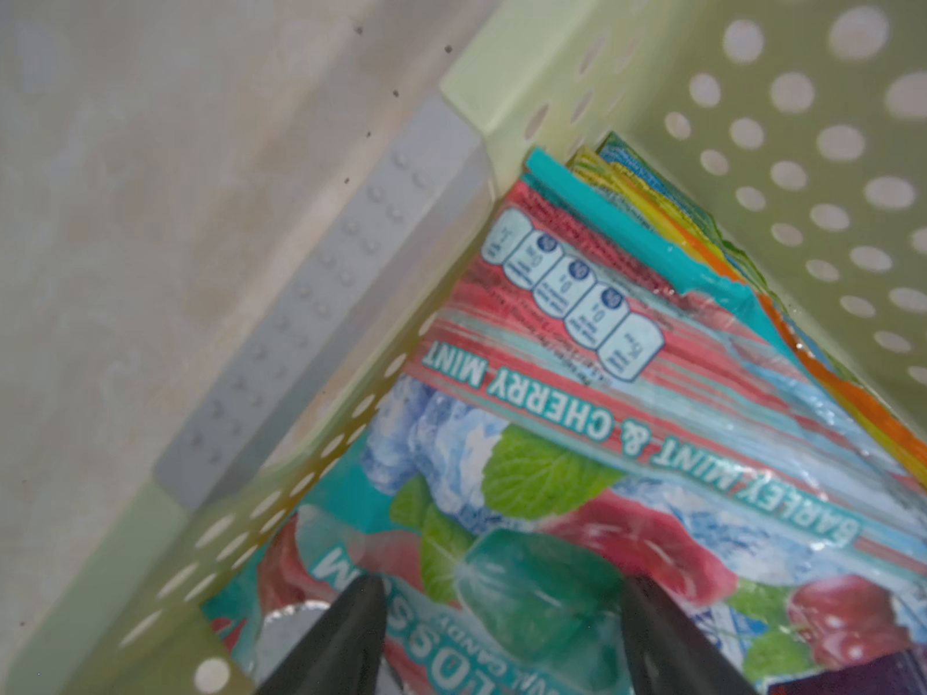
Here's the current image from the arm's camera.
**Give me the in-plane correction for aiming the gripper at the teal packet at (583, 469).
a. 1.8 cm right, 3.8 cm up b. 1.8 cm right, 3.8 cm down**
a.

